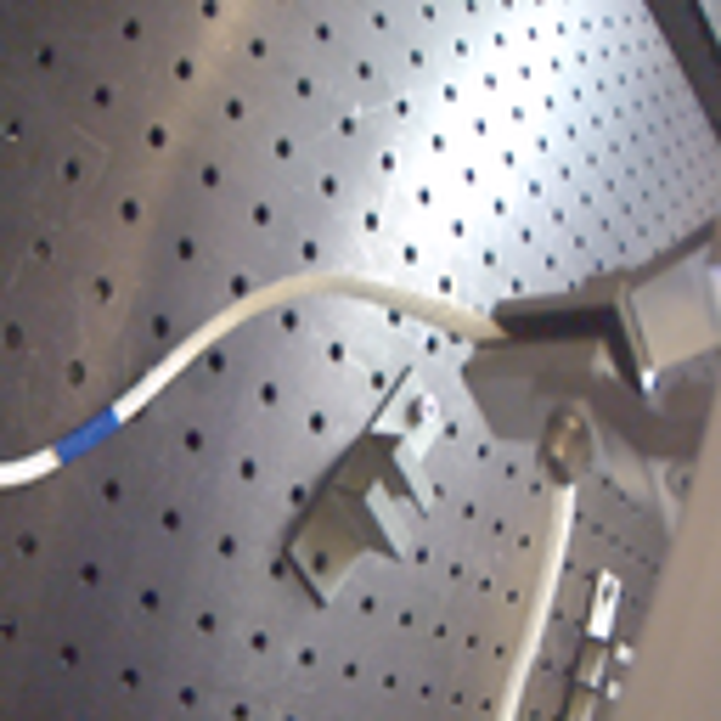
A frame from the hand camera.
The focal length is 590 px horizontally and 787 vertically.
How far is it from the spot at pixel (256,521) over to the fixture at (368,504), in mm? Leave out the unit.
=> 46
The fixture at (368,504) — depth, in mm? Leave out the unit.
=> 234
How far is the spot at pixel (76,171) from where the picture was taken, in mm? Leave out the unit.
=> 208
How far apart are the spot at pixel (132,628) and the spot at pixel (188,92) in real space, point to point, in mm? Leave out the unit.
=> 157
